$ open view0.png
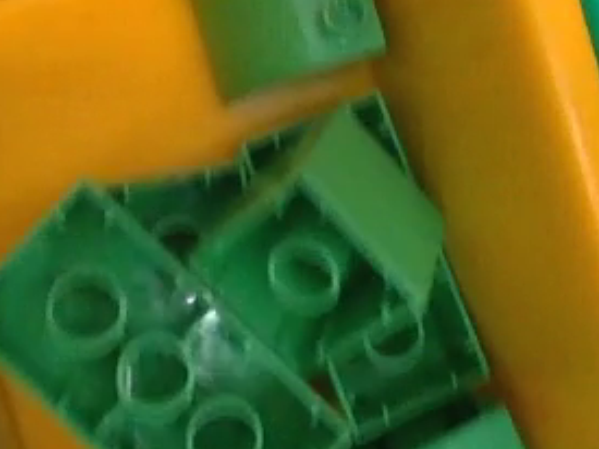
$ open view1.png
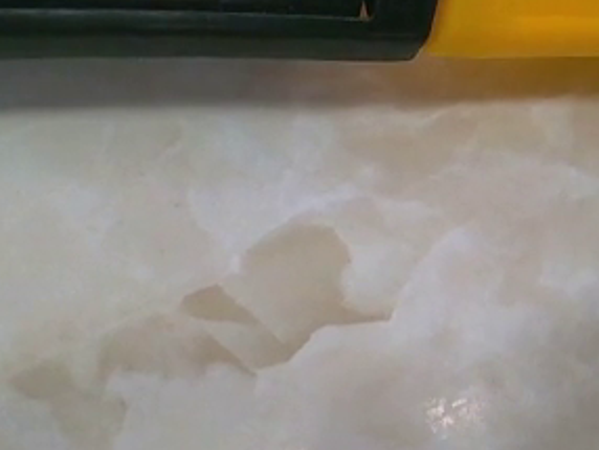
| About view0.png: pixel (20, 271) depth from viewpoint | 5.6 inches |
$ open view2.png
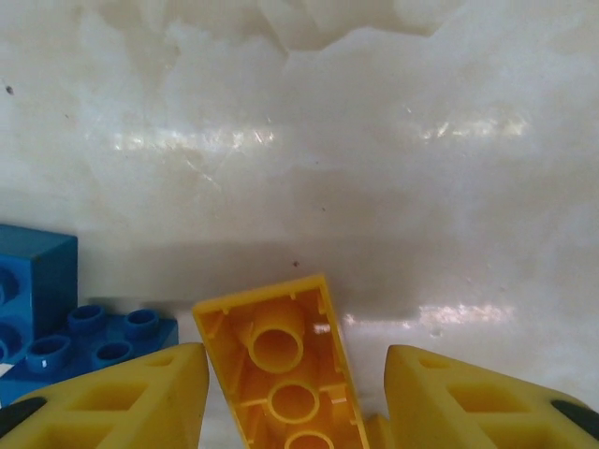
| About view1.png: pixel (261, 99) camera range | 7.6 inches |
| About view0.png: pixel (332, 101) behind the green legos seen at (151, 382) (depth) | 1.9 inches |
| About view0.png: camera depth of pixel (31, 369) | 5.6 inches |
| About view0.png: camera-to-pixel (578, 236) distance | 5.2 inches |
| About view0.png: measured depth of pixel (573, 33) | 5.0 inches |
